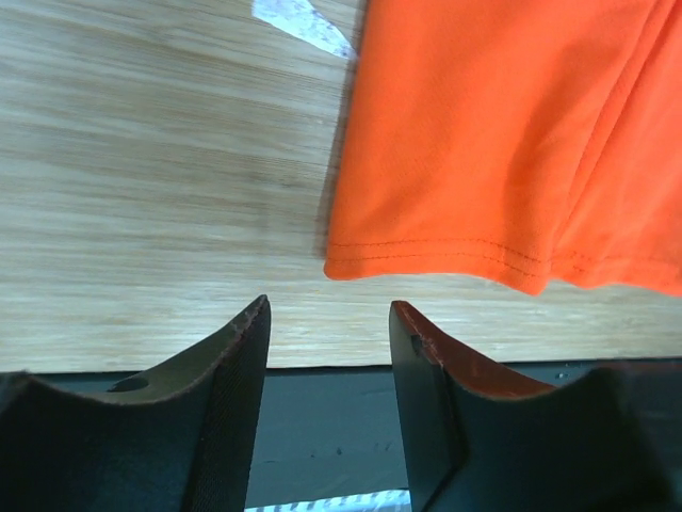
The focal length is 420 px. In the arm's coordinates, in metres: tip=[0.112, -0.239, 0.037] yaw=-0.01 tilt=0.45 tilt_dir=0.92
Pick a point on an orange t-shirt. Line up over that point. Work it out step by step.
Orange t-shirt: pixel (513, 152)
Spot straight below the gripper: (312, 267)
Gap right in the picture ≈ 0.080 m
Gap up in the picture ≈ 0.045 m
Picture right, in the arm's axes = (cos(yaw), sin(yaw)) = (cos(-0.01), sin(-0.01)) = (1.000, -0.010)
Picture up, in the arm's axes = (-sin(yaw), cos(yaw)) = (0.010, 1.000)
Move = gap right · picture right + gap up · picture up = 0.080 · (1.000, -0.010) + 0.045 · (0.010, 1.000) = (0.080, 0.044) m
New position = tip + move = (0.112, -0.239) + (0.080, 0.044) = (0.192, -0.195) m
Length of the move = √(0.080² + 0.044²) = 0.091 m
Lined up before the move (within 0.02 m)? 0.091 ≥ 0.02, so no
